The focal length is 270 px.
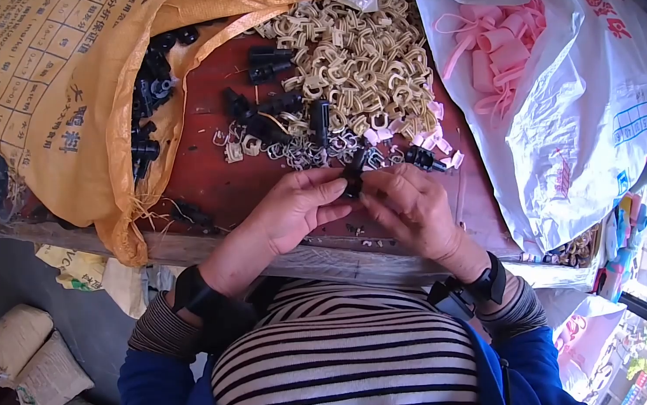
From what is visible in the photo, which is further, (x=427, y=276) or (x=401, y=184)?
(x=427, y=276)

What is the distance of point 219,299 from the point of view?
230mm

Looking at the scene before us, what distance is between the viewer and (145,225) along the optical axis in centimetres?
29.1

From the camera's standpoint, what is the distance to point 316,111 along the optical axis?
0.28m

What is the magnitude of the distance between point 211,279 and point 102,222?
0.639 feet

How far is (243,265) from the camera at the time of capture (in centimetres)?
25.2

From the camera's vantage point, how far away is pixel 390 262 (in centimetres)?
32.3

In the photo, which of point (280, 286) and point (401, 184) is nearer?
point (401, 184)

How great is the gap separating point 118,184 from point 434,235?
32.6cm

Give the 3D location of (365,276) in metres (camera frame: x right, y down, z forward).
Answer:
(0.053, 0.091, 0.323)

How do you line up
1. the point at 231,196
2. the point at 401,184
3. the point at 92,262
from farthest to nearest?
1. the point at 92,262
2. the point at 231,196
3. the point at 401,184

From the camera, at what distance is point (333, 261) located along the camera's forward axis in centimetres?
31.9

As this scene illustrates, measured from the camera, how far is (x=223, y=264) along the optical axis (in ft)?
0.80

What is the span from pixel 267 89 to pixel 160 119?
0.498 ft

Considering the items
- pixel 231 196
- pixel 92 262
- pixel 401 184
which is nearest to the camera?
pixel 401 184

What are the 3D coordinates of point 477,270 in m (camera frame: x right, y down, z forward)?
(0.167, 0.068, 0.248)

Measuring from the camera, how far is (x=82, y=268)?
77.8 centimetres

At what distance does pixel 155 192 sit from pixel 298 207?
199mm

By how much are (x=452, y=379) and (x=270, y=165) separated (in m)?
0.29

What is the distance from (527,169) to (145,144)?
52.4cm

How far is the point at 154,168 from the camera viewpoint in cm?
30.5

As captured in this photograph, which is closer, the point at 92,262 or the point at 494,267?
the point at 494,267

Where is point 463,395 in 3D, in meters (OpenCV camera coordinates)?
(0.099, 0.126, 0.129)
